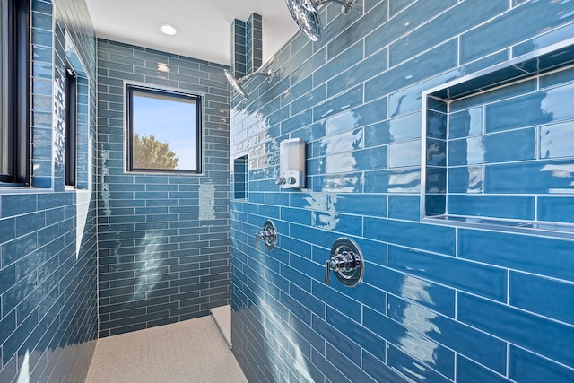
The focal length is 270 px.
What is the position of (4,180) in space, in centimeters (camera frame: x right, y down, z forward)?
(-107, -4, 104)

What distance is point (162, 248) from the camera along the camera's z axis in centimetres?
262

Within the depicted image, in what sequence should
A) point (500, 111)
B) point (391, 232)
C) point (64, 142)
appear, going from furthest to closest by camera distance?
1. point (64, 142)
2. point (391, 232)
3. point (500, 111)

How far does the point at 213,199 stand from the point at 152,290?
102 centimetres

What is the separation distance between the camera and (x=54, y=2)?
1.21 m

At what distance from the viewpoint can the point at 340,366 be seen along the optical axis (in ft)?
3.40

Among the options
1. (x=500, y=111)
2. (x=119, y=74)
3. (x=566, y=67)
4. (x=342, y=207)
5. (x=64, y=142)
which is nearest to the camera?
(x=566, y=67)

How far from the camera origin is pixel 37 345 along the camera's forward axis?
1092mm

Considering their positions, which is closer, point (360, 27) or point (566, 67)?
point (566, 67)

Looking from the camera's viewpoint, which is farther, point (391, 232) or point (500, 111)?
point (391, 232)

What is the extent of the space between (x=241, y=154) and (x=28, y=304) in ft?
4.41

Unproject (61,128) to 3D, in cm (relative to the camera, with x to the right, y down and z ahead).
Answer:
(-115, -32, 140)

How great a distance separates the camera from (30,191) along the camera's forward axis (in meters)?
1.02

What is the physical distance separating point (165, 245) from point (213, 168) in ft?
2.89

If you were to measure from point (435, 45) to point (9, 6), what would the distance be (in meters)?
1.56

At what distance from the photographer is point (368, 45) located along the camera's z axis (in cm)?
91

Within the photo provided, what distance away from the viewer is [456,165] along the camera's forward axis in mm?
713

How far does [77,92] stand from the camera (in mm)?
1948

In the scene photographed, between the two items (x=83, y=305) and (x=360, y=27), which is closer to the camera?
(x=360, y=27)

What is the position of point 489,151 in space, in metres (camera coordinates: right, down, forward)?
(0.48, -0.10, 0.64)

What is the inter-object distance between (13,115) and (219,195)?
5.96 ft

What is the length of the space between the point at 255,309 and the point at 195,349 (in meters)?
0.92

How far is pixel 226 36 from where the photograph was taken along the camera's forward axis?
2.23 meters
